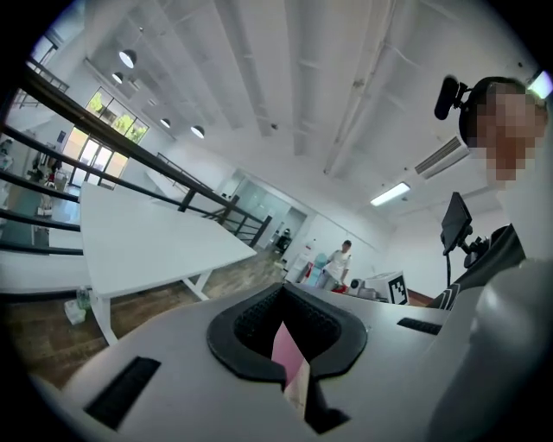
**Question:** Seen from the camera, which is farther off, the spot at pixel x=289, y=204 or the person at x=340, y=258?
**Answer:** The spot at pixel x=289, y=204.

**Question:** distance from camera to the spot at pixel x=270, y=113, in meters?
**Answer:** 3.538 m.

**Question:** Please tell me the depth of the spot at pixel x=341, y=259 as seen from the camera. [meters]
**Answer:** 2.817 m.

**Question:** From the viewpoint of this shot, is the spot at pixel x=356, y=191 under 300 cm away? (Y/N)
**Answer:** N.

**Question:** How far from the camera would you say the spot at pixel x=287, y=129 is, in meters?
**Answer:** 3.856 m.

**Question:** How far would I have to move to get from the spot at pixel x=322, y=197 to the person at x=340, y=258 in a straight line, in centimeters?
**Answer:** 225.8 cm.

